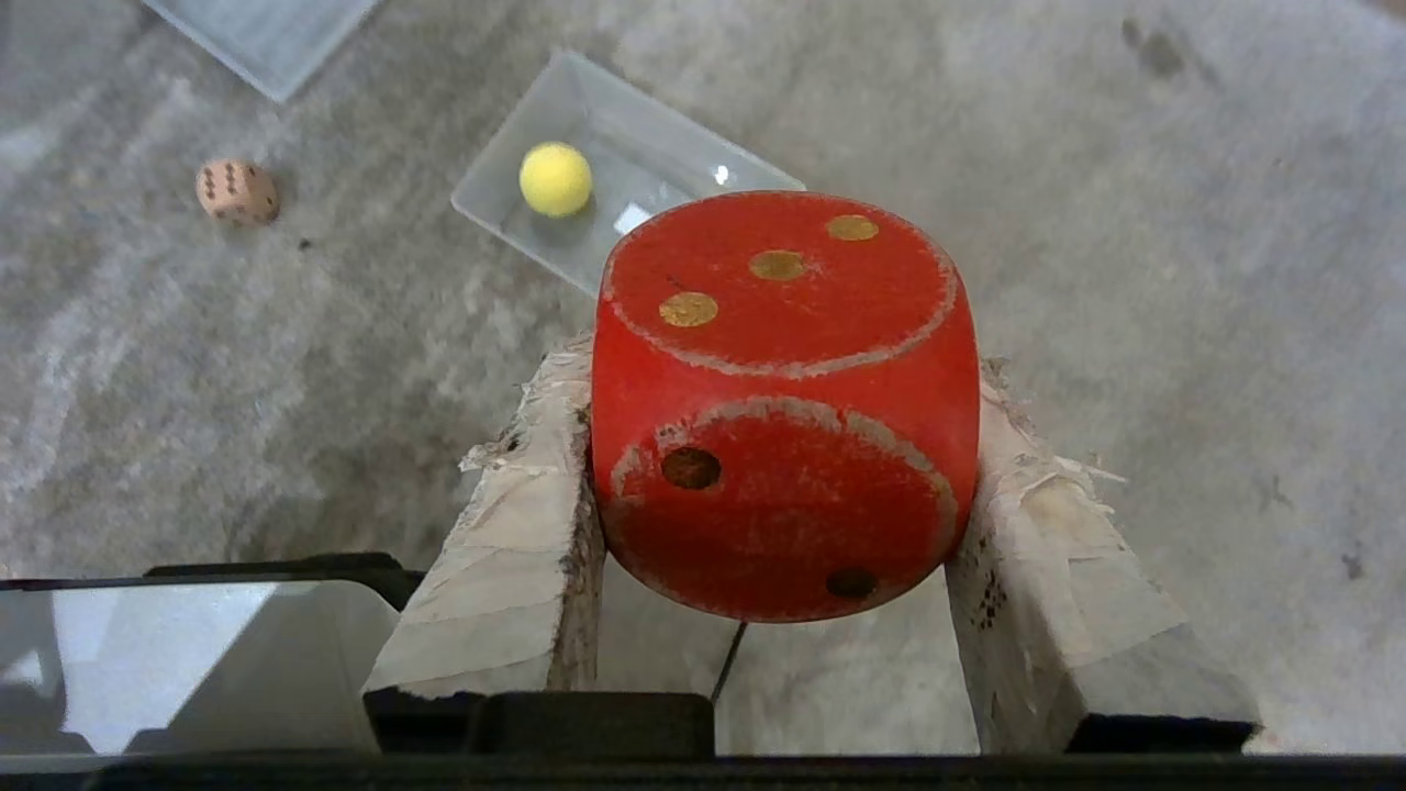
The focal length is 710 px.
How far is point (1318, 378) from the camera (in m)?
0.648
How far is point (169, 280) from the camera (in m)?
0.719
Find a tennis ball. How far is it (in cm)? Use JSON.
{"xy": [554, 177], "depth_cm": 64.7}
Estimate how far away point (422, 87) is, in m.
0.739
